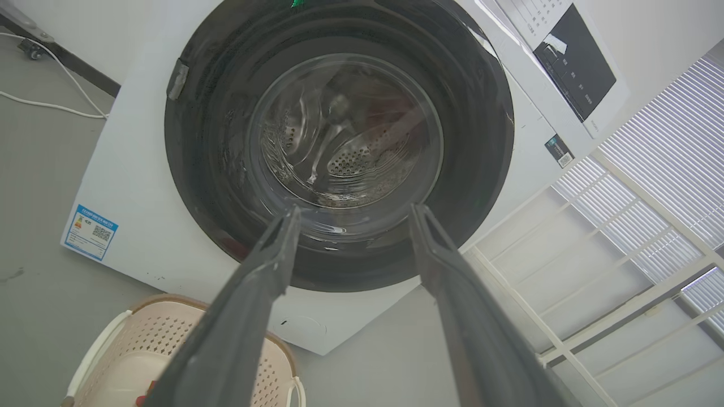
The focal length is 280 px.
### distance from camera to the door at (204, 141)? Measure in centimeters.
around 39.1 cm

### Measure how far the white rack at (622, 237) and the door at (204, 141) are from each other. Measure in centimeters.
around 205.6 cm

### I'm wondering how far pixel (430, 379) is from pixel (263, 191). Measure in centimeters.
around 92.6 cm

